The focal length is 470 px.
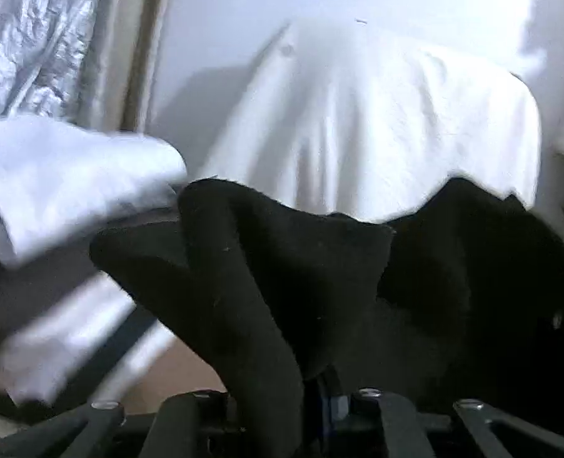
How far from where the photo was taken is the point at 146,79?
4.199 feet

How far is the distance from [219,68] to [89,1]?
471mm

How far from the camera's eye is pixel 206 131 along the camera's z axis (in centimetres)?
141.0

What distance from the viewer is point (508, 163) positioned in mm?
1006

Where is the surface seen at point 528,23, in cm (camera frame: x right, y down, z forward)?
(75.6, -66.2, 120.9)

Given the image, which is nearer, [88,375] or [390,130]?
[88,375]

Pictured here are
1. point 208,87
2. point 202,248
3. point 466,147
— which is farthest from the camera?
point 208,87

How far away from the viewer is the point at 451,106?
1028 mm

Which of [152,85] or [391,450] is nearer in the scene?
[391,450]

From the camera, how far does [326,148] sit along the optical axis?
105.8 centimetres

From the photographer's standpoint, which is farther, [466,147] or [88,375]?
[466,147]

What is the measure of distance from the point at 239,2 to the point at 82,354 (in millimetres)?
1247

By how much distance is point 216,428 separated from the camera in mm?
96

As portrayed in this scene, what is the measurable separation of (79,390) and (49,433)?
0.412 metres

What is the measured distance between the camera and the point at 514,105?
1028 mm

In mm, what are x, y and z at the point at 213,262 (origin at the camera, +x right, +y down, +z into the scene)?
(-16, 8, 107)

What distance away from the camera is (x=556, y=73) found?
120.2 centimetres

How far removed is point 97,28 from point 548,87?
1.295 meters

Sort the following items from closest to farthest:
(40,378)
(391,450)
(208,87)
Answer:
(391,450), (40,378), (208,87)

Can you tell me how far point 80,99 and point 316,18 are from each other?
0.667 meters

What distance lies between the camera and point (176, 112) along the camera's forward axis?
56.19 inches

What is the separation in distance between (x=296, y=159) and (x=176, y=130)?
1.721ft

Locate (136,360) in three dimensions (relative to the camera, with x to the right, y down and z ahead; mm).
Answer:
(-180, 159, 540)
